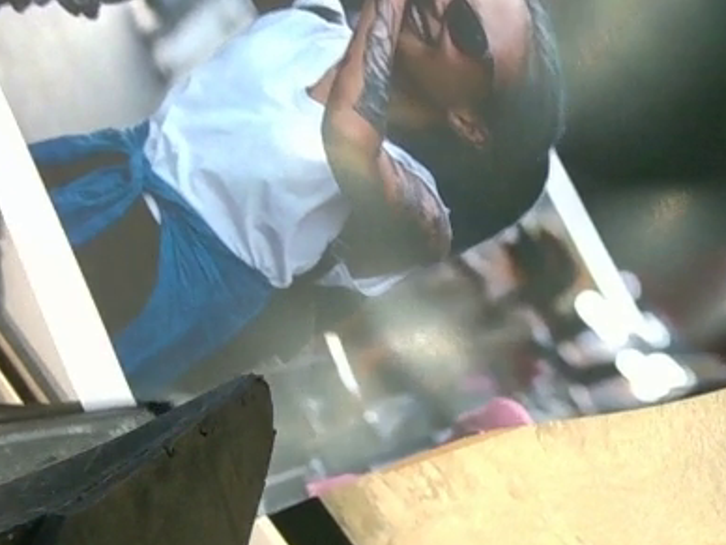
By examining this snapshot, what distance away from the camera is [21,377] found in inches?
26.40

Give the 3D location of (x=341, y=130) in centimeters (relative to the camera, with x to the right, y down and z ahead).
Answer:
(-0.4, -3.3, 19.2)

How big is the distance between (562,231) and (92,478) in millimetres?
96

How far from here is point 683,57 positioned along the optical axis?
0.395ft

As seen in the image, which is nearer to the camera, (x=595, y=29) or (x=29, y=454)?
(x=595, y=29)

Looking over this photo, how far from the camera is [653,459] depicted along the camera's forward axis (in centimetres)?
17.2

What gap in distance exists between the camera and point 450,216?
0.589 ft

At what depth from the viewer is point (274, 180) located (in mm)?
215

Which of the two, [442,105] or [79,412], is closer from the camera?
[442,105]

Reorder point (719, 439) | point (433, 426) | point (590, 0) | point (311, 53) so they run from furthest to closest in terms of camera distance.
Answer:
point (433, 426)
point (311, 53)
point (719, 439)
point (590, 0)

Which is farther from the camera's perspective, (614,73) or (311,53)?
(311,53)

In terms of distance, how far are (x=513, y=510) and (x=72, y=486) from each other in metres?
0.155

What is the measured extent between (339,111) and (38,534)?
12.6 centimetres

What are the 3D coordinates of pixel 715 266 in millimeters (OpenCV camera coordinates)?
(62, -1, 134)

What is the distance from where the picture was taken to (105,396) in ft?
0.913

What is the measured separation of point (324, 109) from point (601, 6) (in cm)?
8.1

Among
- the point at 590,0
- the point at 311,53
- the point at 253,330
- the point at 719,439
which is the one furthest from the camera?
the point at 253,330

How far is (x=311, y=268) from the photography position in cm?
21.8

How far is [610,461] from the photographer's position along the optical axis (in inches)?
7.25

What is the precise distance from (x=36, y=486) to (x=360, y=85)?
0.111 m

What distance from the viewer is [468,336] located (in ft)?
0.632

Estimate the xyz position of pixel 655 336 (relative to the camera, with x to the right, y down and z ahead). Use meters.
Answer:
(0.057, 0.013, 0.152)
